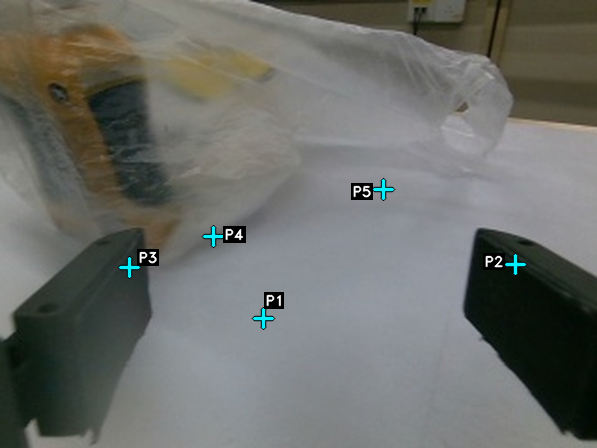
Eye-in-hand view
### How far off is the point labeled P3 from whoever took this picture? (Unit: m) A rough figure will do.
Its depth is about 0.09 meters.

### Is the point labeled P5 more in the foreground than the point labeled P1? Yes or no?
no

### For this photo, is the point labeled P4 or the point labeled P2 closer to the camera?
It's the point labeled P2.

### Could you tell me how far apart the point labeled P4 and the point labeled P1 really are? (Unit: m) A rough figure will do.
The distance is about 0.09 meters.

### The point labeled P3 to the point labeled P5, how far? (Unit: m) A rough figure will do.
Somewhere around 0.26 meters.

